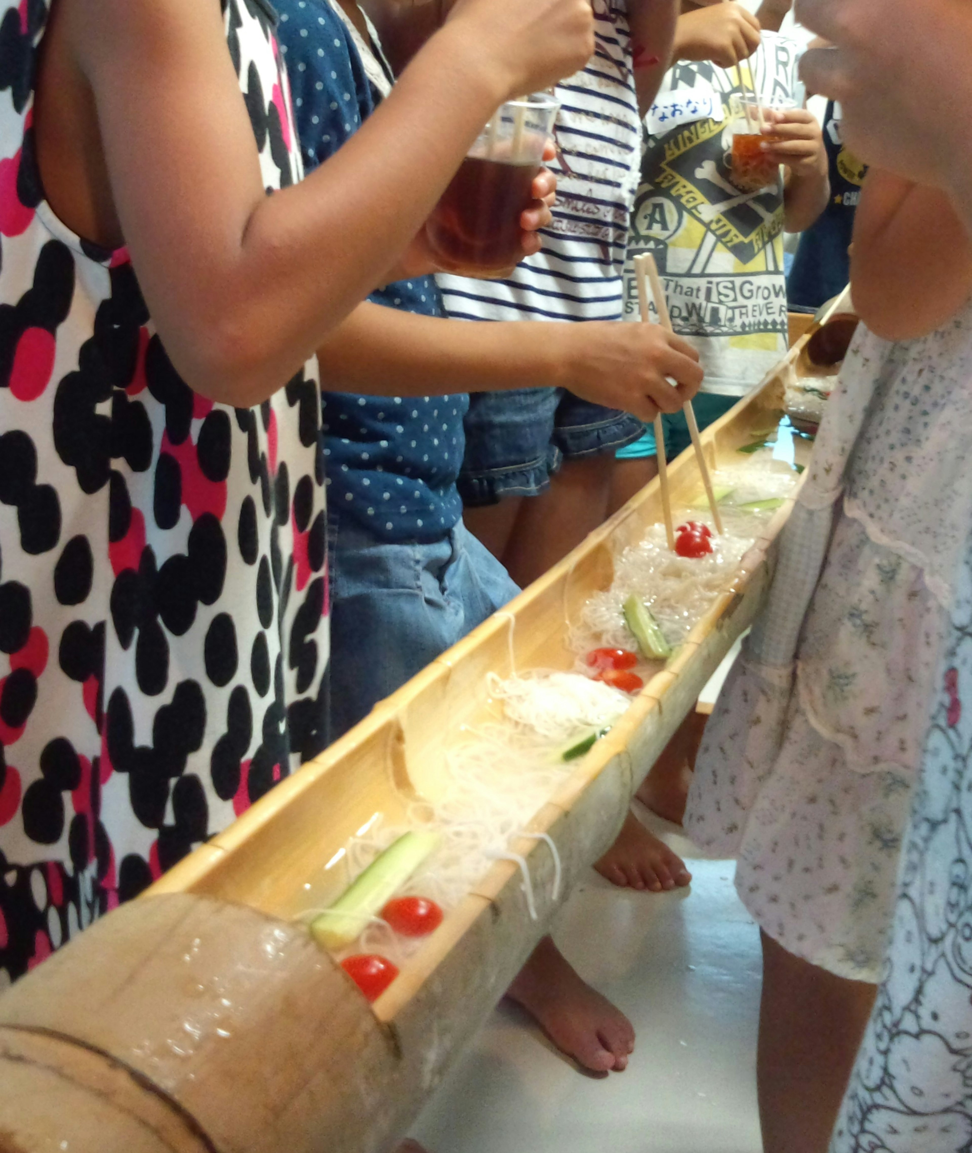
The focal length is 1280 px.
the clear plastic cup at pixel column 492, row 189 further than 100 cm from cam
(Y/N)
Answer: N
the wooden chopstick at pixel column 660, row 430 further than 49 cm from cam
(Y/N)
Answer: Y
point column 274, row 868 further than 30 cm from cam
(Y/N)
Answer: Y
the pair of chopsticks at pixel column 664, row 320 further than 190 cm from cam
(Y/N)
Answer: N
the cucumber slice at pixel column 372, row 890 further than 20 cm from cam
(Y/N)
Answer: Y
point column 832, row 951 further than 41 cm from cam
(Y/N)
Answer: Y
